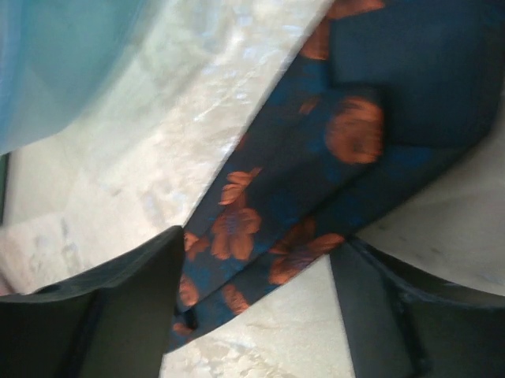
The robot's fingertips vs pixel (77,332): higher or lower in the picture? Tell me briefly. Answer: The robot's fingertips are higher in the picture.
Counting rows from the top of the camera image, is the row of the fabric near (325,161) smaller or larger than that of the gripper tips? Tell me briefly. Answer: The row number is smaller for the fabric near (325,161).
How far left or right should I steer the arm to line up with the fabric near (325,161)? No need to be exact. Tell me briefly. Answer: Should be 1 inch right.
